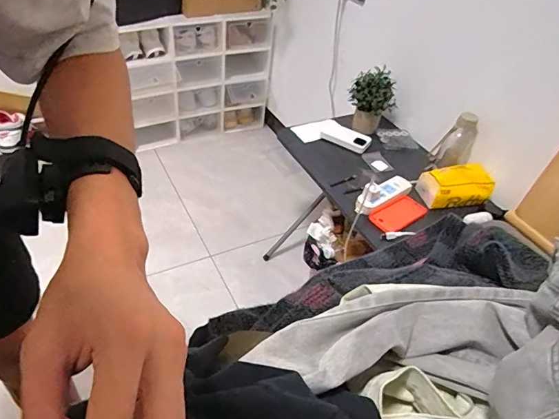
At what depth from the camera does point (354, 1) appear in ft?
4.715

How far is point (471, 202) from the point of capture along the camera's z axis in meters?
1.069

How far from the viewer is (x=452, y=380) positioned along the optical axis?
0.454m

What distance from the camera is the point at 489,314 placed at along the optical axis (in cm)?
47.7

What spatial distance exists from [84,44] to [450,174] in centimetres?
90.6

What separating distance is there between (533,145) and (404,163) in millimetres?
304

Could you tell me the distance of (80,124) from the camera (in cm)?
35.8

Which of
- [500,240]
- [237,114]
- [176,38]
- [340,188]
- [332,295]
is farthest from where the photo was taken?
[237,114]

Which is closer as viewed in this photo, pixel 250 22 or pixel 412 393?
pixel 412 393

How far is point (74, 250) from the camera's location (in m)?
0.239

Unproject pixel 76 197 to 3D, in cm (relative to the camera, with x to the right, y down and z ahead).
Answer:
(-13.9, -0.8, 27.1)

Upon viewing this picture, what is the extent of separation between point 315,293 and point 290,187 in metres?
1.213

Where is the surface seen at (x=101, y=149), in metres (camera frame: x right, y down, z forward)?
(-0.129, -0.043, 0.290)

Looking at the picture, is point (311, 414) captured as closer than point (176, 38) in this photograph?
Yes

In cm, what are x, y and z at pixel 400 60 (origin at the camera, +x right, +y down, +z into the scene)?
(37.5, -46.6, 134.7)

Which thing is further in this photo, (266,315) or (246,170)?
(246,170)

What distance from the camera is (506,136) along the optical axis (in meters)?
1.142

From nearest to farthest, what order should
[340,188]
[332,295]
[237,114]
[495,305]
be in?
[495,305], [332,295], [340,188], [237,114]

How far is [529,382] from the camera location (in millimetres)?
368

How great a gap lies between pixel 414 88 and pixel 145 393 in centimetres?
135.3

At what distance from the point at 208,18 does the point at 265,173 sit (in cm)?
70.7

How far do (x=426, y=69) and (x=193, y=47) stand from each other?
1.071m

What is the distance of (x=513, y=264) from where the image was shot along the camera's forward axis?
0.717 m
